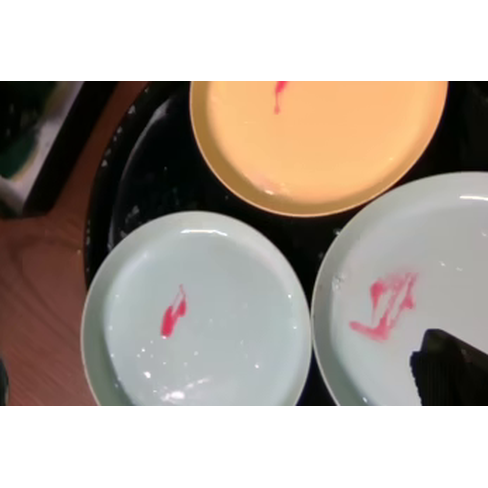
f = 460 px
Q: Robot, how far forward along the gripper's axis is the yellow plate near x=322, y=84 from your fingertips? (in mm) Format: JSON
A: {"value_mm": 274}
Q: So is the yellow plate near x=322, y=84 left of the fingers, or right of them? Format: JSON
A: {"value": "right"}
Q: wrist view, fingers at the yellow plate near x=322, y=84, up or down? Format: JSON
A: {"value": "up"}
